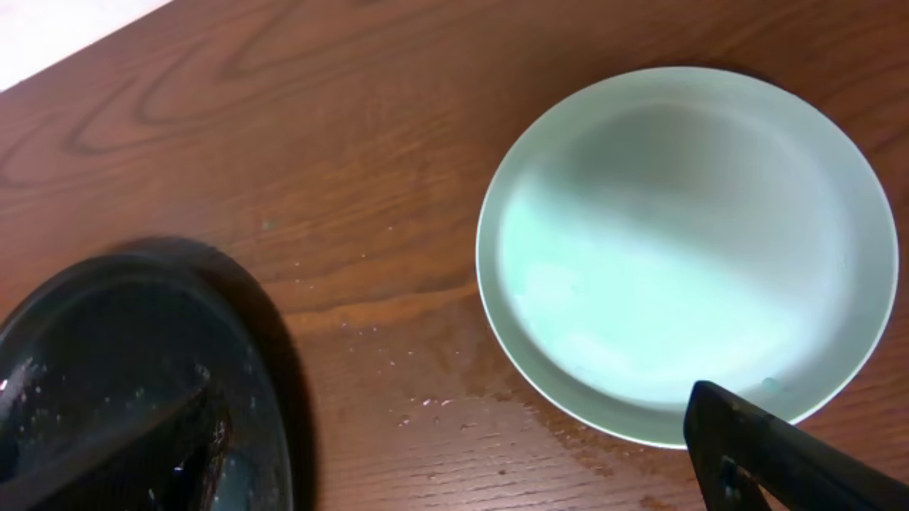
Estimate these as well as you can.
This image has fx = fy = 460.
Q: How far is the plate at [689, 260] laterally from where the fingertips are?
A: Right 12.4 centimeters.
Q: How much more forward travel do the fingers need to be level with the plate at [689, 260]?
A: 14.5 centimeters.
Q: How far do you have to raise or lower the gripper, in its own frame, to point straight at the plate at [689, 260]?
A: Down 3.1 centimeters.
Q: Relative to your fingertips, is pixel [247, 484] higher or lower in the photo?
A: Lower.
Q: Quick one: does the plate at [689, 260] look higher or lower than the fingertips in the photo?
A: Higher.
